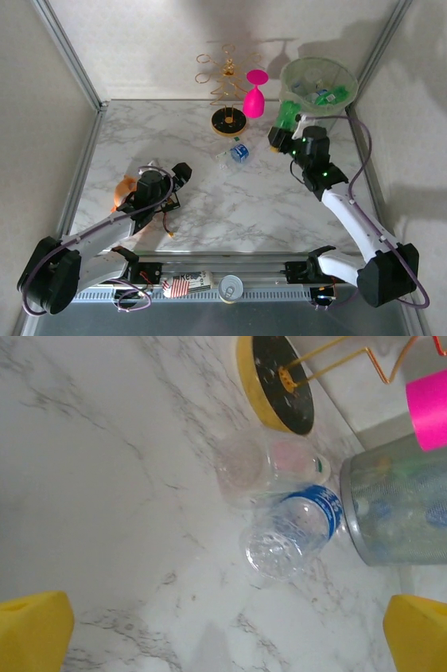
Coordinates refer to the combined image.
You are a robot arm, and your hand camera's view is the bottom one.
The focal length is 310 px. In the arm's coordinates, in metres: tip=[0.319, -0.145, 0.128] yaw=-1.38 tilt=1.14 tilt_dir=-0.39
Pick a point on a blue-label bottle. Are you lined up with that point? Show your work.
Blue-label bottle: at (297, 531)
Going straight down, the gripper lands at: (62, 613)
Offset right in the picture: about 0.162 m
Offset up in the picture: about 0.073 m
Picture right, in the arm's axes = (cos(yaw), sin(yaw)) = (cos(-1.38), sin(-1.38)) = (0.190, -0.982)
Picture up, in the arm's axes = (-sin(yaw), cos(yaw)) = (0.982, 0.190)
Move = offset right * picture right + offset up * picture up = 0.162 * (0.190, -0.982) + 0.073 * (0.982, 0.190) = (0.102, -0.145) m
Goal = tip + move = (0.319, -0.145) + (0.102, -0.145) = (0.421, -0.290) m
Length of the move = sqrt(0.102^2 + (-0.145)^2) = 0.177 m
Lined up (within 0.02 m)? 0.177 >= 0.02, so no
